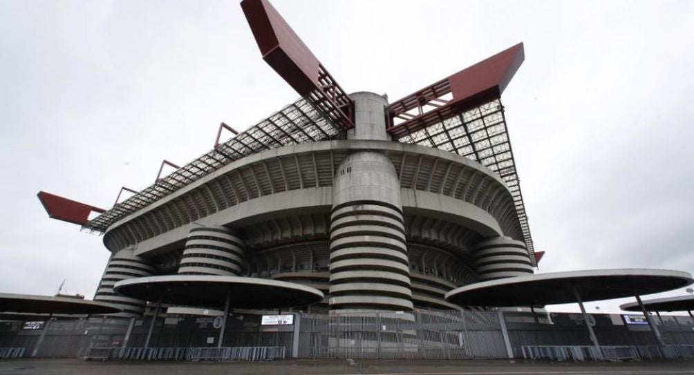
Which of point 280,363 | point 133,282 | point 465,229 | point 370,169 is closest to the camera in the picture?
point 280,363

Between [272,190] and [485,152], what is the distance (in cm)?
2594

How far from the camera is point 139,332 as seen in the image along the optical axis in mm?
21203

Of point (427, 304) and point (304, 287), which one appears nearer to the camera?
point (304, 287)

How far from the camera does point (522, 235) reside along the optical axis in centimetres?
5981

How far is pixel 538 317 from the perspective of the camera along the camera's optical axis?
60.3 ft

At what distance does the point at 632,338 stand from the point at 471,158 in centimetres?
2480

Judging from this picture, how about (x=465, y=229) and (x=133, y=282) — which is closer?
(x=133, y=282)

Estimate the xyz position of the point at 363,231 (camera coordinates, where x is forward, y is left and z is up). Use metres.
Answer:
(26.75, -1.41, -3.85)

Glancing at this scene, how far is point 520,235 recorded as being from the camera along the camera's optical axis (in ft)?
188

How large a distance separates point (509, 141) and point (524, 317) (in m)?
23.4

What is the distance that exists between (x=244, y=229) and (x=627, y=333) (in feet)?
120

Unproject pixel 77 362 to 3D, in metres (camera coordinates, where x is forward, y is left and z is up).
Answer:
(18.08, 15.83, -10.28)

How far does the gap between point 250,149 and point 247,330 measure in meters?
23.6

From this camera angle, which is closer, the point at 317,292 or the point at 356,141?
the point at 317,292

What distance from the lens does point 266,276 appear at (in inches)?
1540

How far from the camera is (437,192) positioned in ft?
111

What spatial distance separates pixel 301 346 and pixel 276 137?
77.7ft

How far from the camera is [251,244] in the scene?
3891cm

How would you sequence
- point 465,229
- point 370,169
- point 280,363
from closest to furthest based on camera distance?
1. point 280,363
2. point 370,169
3. point 465,229

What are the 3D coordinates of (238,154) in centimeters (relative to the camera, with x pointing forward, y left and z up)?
(3872, 1371, 418)

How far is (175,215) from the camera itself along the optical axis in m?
44.7

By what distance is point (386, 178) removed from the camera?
29.6 m
